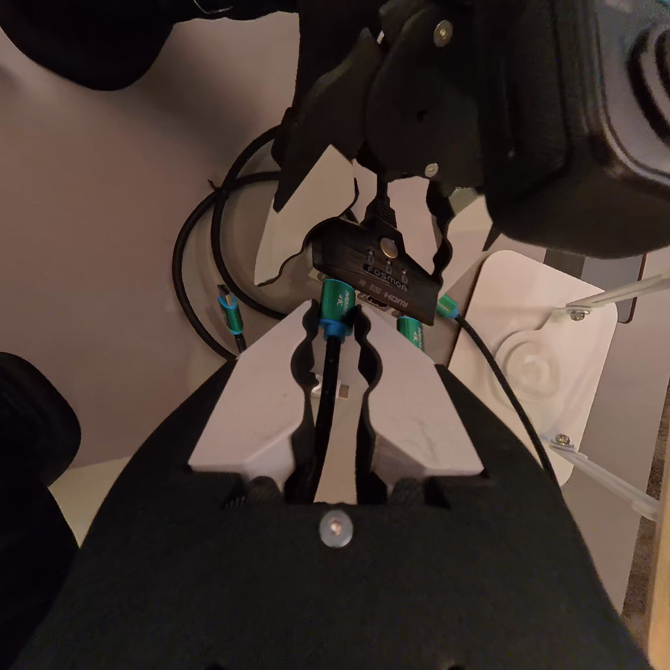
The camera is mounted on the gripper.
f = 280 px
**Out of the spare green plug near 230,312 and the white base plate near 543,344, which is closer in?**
the spare green plug

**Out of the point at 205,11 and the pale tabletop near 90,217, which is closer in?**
the point at 205,11

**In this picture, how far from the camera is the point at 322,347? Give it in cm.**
roughly 27.6 cm

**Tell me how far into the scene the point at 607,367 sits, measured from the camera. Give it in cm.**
roughly 31.2 cm

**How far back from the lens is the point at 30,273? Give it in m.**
roughly 0.248 m

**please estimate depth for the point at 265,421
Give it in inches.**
roughly 2.9 in

